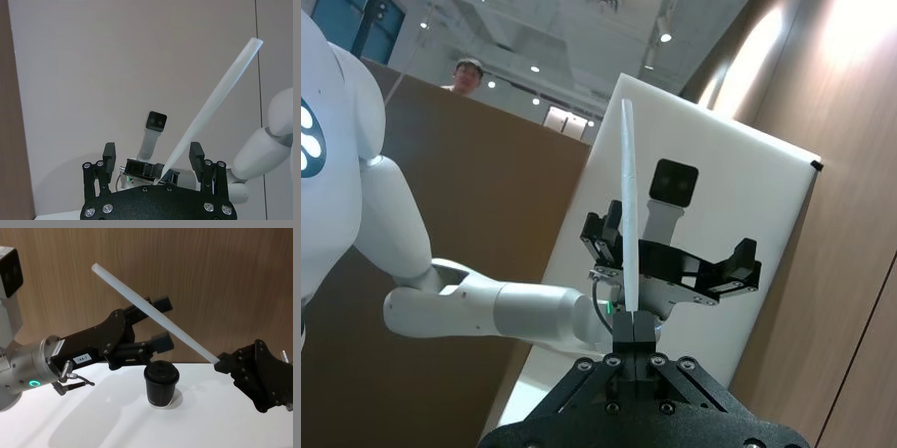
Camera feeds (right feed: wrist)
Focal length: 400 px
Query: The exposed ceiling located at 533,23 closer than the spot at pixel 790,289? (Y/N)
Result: N
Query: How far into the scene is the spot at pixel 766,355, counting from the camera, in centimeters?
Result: 86.8 cm
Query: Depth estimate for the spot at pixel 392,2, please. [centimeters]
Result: 466.6 cm
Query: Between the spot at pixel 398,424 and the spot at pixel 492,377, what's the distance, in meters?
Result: 0.259 m
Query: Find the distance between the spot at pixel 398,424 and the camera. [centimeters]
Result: 97.1 cm
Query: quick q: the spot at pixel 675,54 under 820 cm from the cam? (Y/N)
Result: Y
